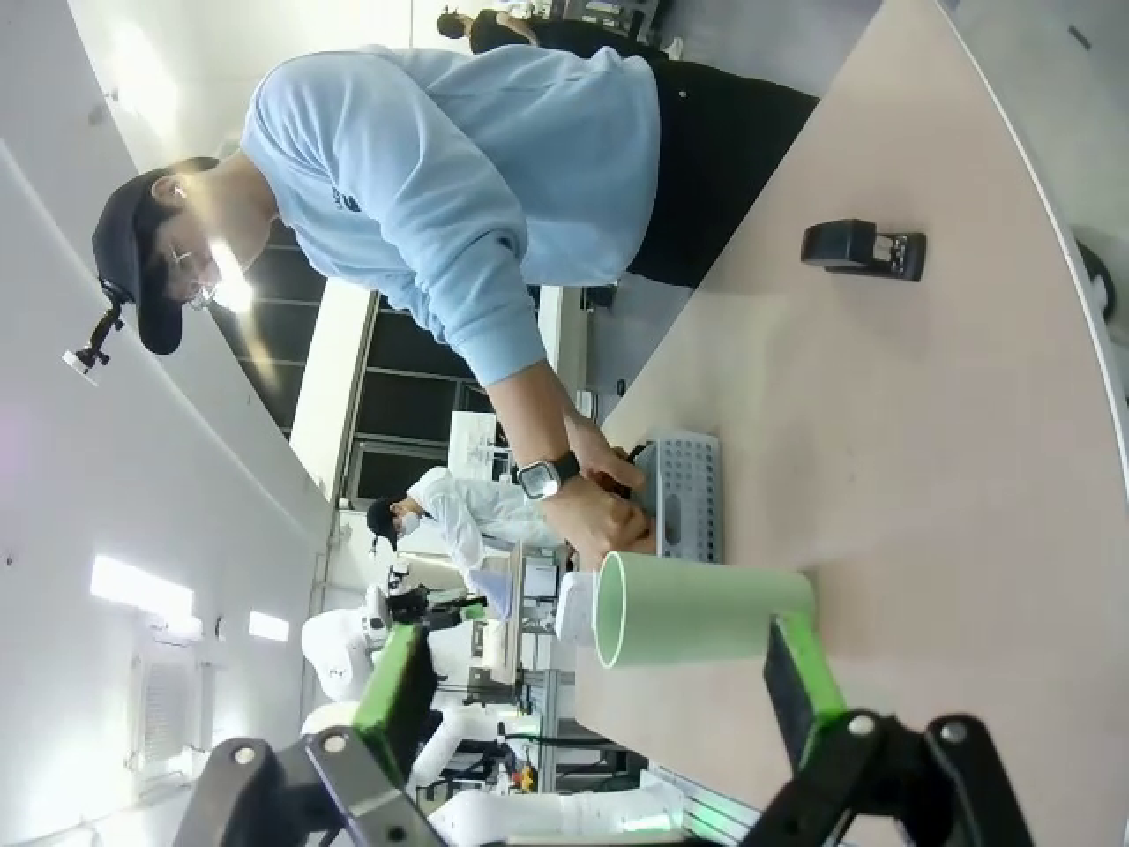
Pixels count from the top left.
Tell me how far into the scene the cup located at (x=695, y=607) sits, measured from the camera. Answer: 43.0 centimeters
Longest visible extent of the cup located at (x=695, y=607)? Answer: 17.6 centimeters
